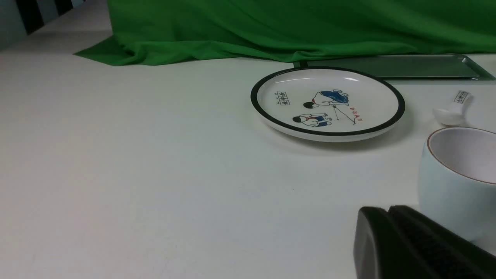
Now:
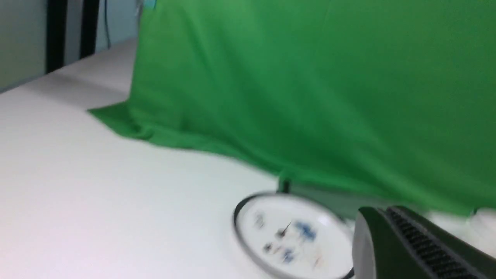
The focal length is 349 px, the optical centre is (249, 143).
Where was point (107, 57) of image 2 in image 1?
[86, 7]
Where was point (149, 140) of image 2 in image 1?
[145, 62]
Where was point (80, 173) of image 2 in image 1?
[80, 102]
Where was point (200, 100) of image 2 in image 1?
[188, 7]
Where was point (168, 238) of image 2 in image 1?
[187, 133]
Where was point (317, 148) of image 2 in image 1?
[329, 24]
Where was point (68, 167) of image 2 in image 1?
[66, 100]
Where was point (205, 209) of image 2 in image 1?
[220, 103]
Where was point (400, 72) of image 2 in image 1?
out of view
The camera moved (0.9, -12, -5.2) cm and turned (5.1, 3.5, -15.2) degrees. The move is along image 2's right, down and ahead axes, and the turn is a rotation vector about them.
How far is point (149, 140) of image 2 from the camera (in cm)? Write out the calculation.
Same point in image 1: (145, 62)
Lens distortion: small
Corrected for the turn = (145, 62) rotated by (-5.1, -3.5, 15.2) degrees = (145, 66)
Parallax in y = 66 - 140 = -74 px
Pixels from centre = 66 - 143 = -77 px
Depth = (focal length × move down - pixels from centre × move ahead) / parallax = (349 × (-12) - (-77) × (-5.2)) / (-74) = (-4188 - 400.4) / (-74) = -4588.4 / (-74) = 62.0 cm
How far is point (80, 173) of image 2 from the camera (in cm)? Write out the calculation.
Same point in image 1: (80, 102)
Lens distortion: small
Corrected for the turn = (80, 102) rotated by (-5.1, -3.5, 15.2) degrees = (68, 86)
Parallax in y = 86 - 173 = -87 px
Pixels from centre = 86 - 143 = -57 px
Depth = (focal length × move down - pixels from centre × move ahead) / parallax = (349 × (-12) - (-57) × (-5.2)) / (-87) = (-4188 - 296.4) / (-87) = -4484.4 / (-87) = 51.5 cm
